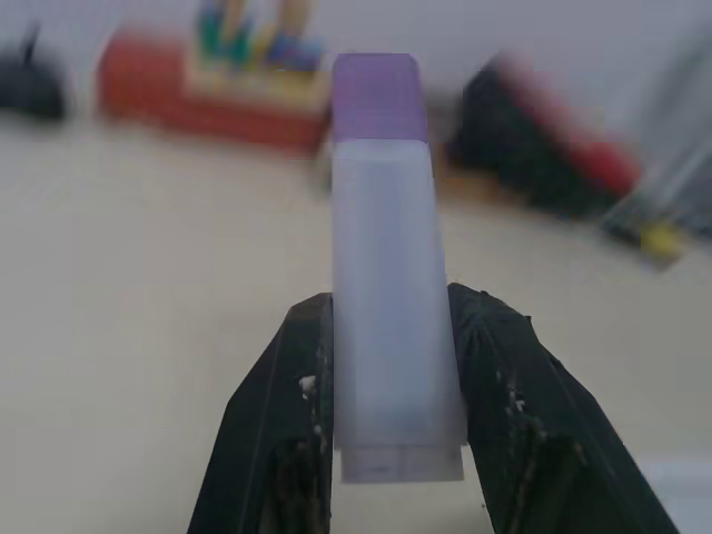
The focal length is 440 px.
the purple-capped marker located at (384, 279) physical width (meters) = 0.024
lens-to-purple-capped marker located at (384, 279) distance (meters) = 0.091
